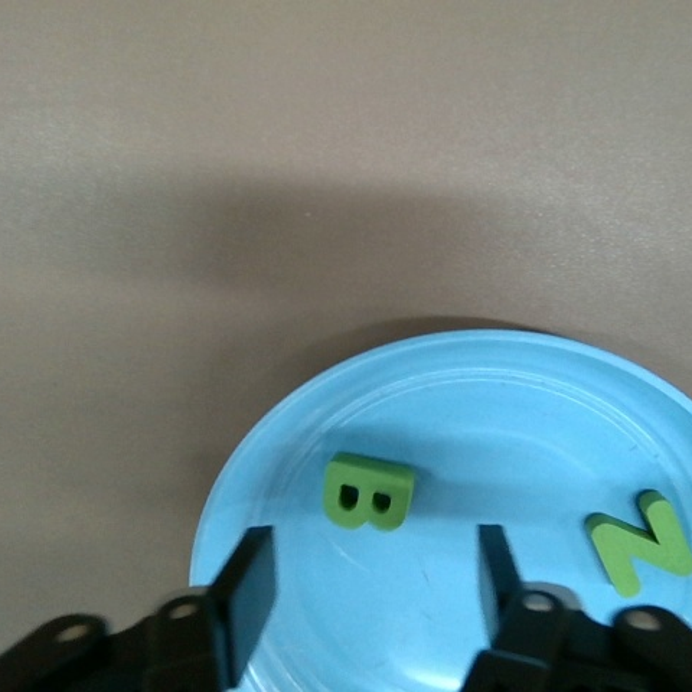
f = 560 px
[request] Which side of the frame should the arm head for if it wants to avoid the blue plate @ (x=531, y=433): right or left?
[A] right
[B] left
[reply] B
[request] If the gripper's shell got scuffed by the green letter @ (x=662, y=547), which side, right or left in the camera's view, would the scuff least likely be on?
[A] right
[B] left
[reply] B
